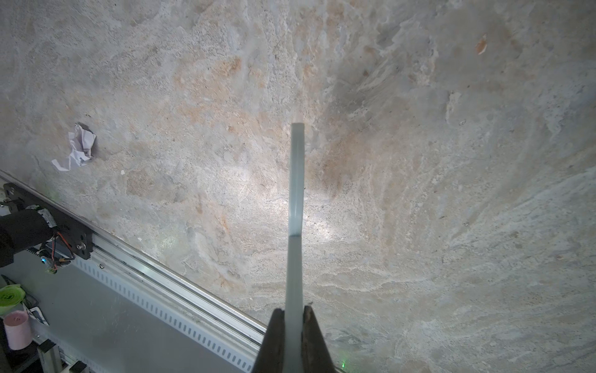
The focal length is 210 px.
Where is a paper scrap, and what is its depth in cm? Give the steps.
Location: (81, 139)
Edge pixels: (65, 171), (88, 130)
Size in pixels = sqrt((88 - 65)^2 + (171 - 130)^2) = 47 px
Physical size: about 7.4 cm
Depth = focal length * physical size / size in pixels = 210 * 7.4 / 47 = 33.1 cm
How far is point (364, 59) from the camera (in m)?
0.192
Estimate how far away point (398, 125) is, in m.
0.202
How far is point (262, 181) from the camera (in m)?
0.262
